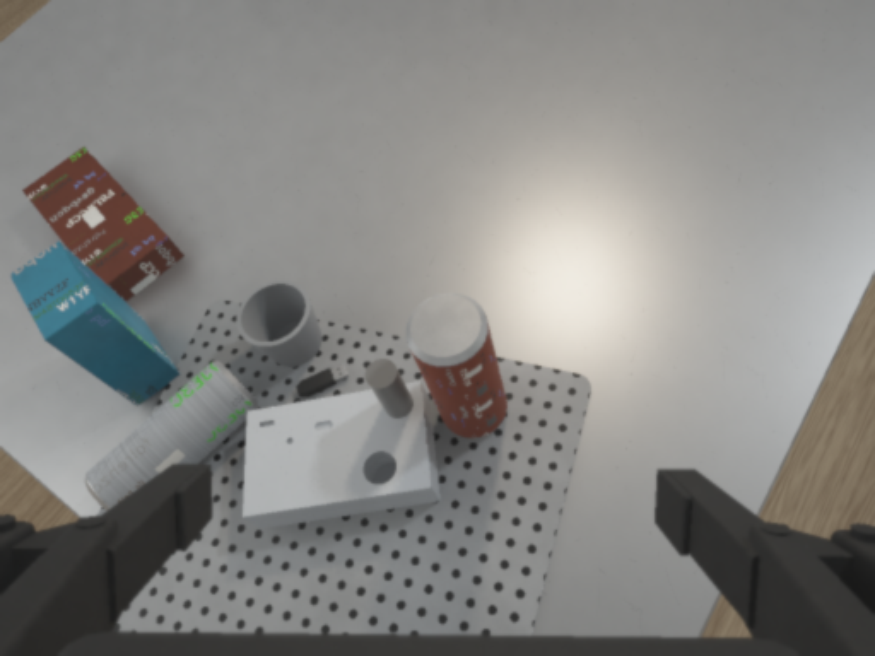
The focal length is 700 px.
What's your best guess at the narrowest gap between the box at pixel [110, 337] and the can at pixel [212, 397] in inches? ~1.6 inches
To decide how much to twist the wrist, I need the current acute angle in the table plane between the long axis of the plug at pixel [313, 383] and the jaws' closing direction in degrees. ~23°
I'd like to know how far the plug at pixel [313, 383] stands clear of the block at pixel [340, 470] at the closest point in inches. ~0.7 inches
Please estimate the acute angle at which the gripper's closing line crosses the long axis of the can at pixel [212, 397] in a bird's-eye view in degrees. ~45°
